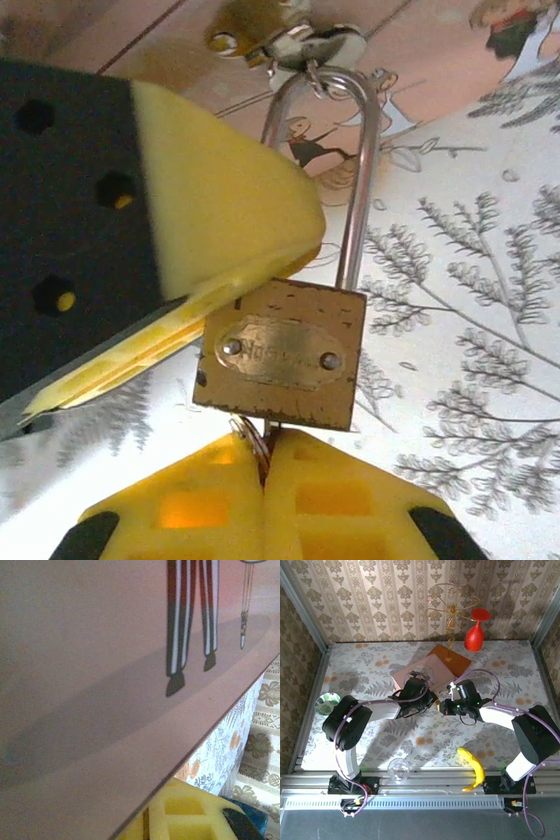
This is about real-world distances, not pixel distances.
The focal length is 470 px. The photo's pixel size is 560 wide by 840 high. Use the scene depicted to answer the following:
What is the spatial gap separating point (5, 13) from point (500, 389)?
15.8 cm

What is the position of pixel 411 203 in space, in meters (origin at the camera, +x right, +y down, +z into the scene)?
(0.040, -0.024, 0.144)

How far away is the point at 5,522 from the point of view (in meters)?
0.260

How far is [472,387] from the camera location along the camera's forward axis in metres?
0.130

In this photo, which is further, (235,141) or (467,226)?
(467,226)

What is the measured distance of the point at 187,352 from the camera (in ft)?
0.627

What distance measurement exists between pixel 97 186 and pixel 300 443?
0.181 ft

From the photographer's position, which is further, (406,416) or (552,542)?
(406,416)

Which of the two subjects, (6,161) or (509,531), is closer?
(6,161)

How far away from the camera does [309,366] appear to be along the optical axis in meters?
0.083

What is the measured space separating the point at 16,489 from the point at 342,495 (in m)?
0.259

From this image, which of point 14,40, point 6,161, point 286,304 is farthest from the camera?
point 14,40

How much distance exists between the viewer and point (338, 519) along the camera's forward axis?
6.1cm

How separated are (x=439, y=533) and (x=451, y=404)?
79 millimetres

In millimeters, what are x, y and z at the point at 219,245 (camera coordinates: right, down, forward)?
(-9, -5, 67)

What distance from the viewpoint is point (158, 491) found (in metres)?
0.068

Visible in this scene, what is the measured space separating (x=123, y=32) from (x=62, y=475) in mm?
221

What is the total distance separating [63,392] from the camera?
0.072 metres

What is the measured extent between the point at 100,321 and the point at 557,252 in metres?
0.114

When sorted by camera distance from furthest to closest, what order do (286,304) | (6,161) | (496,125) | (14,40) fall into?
(496,125), (14,40), (286,304), (6,161)

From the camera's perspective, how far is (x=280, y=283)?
0.085m

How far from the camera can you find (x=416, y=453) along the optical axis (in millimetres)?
136

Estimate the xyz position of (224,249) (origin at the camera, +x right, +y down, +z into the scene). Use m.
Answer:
(-0.008, -0.004, 0.067)
